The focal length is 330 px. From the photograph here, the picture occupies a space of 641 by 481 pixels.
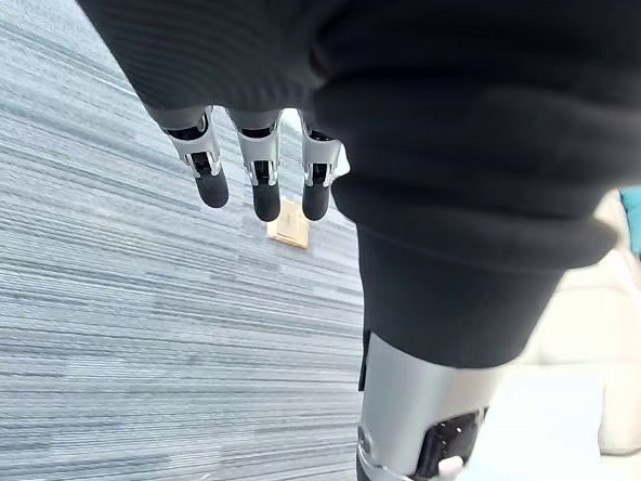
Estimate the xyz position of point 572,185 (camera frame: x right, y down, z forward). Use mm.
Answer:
(39, -8, 50)

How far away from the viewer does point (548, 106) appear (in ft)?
0.156

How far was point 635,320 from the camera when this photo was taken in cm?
79.3

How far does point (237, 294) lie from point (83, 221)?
0.799 feet

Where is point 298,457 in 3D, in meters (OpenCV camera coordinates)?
(-0.039, 0.378, 0.553)

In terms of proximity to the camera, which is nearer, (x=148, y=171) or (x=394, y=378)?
(x=394, y=378)

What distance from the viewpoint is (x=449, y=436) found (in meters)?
0.066

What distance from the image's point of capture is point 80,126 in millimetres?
503

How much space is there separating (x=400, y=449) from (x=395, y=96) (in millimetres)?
70

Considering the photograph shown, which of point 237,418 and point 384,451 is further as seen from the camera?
point 237,418

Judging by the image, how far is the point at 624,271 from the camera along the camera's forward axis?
0.849 m

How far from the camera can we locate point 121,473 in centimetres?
41.5

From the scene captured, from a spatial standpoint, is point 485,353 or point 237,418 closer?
point 485,353

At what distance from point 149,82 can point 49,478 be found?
51.6 cm

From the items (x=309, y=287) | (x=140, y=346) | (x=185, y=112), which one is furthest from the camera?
(x=309, y=287)

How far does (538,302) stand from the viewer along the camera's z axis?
0.194 feet

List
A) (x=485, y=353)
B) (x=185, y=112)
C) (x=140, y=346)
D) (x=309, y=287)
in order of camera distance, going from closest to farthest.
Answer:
(x=485, y=353)
(x=185, y=112)
(x=140, y=346)
(x=309, y=287)

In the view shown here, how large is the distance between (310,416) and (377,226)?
62.1 centimetres

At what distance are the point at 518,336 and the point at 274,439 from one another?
586mm

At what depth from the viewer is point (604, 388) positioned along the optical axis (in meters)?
0.726

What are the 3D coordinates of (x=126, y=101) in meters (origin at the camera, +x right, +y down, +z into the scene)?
(-0.312, -0.222, 0.550)

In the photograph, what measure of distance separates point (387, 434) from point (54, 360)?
0.500m

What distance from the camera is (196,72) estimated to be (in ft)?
0.255
